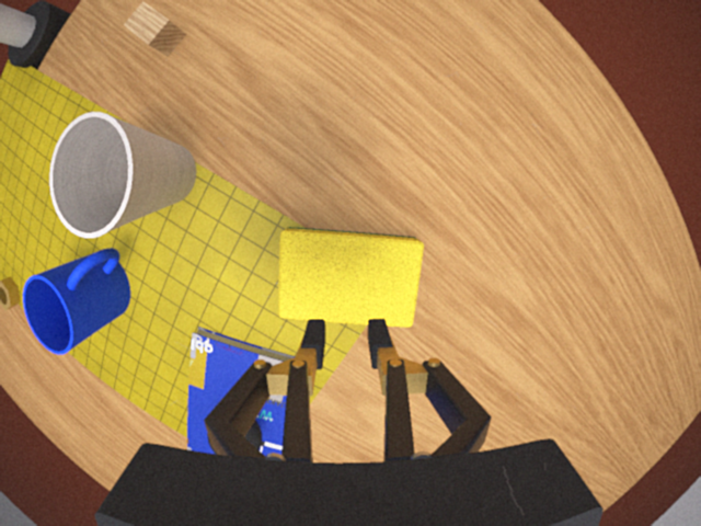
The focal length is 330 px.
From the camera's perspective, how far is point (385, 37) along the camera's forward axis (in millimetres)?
237

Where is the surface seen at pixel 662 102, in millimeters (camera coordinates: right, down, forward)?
(1210, -623, 769)

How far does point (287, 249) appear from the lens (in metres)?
0.253

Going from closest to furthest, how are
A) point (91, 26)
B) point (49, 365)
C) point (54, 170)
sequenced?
point (54, 170)
point (91, 26)
point (49, 365)

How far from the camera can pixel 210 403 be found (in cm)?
30.2

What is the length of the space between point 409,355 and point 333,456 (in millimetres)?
158

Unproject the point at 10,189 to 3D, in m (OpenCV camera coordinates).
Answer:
(-0.435, -0.095, 0.256)

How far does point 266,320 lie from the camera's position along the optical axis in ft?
0.967

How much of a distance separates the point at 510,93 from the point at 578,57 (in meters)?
0.105

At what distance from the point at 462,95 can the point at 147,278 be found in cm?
33.9

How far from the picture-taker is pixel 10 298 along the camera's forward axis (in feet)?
0.892

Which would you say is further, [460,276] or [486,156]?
[460,276]

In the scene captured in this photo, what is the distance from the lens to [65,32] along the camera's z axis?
0.215m

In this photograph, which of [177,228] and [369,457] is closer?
[177,228]

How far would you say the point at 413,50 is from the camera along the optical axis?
24.0cm

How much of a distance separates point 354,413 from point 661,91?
152.5 cm

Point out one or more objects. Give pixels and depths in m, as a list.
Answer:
- block (154, 29): 0.197 m
- sponge (348, 276): 0.259 m
- cup (103, 174): 0.202 m
- mug (79, 299): 0.211 m
- nut (11, 294): 0.274 m

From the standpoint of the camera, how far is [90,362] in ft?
1.018
